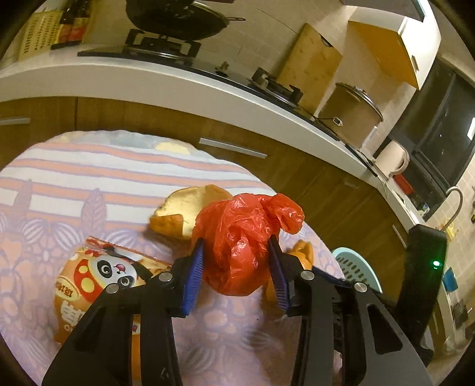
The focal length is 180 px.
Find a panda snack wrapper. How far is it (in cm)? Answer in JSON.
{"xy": [98, 285], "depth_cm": 8.5}
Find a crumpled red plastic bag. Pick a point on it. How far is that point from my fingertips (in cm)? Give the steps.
Where the fingertips would meet: at (237, 244), depth ≈ 13.1 cm
Crumpled red plastic bag: at (246, 240), depth ≈ 10.5 cm
Forward = object depth − fingertip depth = 10.5 − 13.1 = -2.6 cm
Right of the fingertips ≈ 0.6 cm
Down from the fingertips ≈ -0.9 cm
Straight-line distance = √(forward² + right² + down²) = √((-2.6)² + 0.6² + (-0.9)²) = 2.8 cm
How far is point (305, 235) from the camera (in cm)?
26.7
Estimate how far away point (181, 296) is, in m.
0.066
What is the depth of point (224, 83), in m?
0.299
